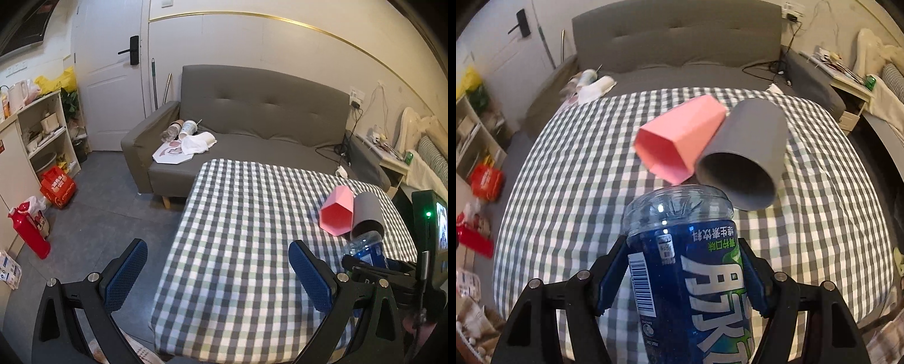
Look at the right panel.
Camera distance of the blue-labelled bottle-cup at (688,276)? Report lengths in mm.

70

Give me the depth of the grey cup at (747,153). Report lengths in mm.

115

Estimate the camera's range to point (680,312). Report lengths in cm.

6.5

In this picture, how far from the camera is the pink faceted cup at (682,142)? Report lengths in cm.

14.3

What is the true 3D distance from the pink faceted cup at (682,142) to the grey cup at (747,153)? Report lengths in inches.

2.1

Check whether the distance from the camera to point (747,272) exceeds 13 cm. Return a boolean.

False

